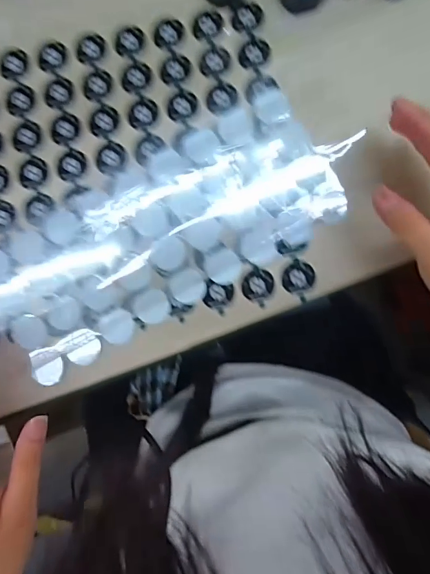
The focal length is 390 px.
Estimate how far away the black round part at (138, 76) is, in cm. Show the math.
Opposite edges: (136, 62), (136, 94)
Real span: about 2.3 cm
Span in pixels = 94 - 62 = 32 px
Depth = focal length * real span / span in pixels = 390 * 2.3 / 32 = 28.0 cm
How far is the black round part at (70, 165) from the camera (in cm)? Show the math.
Opposite edges: (72, 149), (72, 182)
Real span: about 2.4 cm
Span in pixels = 182 - 149 = 33 px
Depth = focal length * real span / span in pixels = 390 * 2.4 / 33 = 28.4 cm
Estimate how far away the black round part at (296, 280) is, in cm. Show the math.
Opposite edges: (307, 262), (290, 294)
Real span: about 2.6 cm
Span in pixels = sqrt((307 - 290)^2 + (294 - 262)^2) = 36 px
Depth = focal length * real span / span in pixels = 390 * 2.6 / 36 = 28.2 cm
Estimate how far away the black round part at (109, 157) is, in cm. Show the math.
Opposite edges: (110, 140), (110, 174)
Real span: about 2.4 cm
Span in pixels = 174 - 140 = 34 px
Depth = focal length * real span / span in pixels = 390 * 2.4 / 34 = 27.5 cm
